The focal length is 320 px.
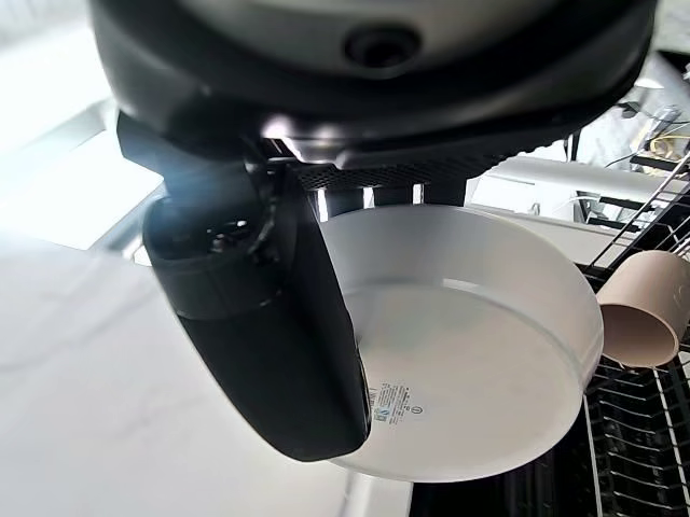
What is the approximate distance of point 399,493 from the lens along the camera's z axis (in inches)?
12.48

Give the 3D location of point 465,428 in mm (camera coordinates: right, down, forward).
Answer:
(48, 64, 130)

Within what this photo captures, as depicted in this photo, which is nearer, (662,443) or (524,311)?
(524,311)

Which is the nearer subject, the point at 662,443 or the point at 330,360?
the point at 330,360

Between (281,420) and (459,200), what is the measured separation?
0.086 m

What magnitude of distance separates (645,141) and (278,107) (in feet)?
5.060

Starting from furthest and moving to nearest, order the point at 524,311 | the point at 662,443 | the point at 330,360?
the point at 662,443 → the point at 524,311 → the point at 330,360

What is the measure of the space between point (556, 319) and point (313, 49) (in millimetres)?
99

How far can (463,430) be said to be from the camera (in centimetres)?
13.2

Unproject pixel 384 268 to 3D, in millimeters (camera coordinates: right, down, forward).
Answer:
(12, 0, 96)

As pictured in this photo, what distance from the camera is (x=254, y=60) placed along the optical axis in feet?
0.141

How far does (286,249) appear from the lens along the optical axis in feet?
0.192

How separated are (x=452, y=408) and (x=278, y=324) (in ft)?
0.304

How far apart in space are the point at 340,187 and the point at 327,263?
0.114ft

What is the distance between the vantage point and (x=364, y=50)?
42mm

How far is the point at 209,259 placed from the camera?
55 millimetres

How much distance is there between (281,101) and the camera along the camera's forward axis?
4.6cm

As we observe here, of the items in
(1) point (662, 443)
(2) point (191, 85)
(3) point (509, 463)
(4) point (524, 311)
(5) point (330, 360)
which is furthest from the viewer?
(1) point (662, 443)

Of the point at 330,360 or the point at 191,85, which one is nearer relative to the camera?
the point at 191,85

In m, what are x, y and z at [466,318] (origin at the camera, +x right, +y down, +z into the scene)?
(0.036, 0.015, 0.097)

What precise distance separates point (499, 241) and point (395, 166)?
46 mm

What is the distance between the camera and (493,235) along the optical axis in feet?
0.332

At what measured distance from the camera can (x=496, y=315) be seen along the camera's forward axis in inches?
3.73
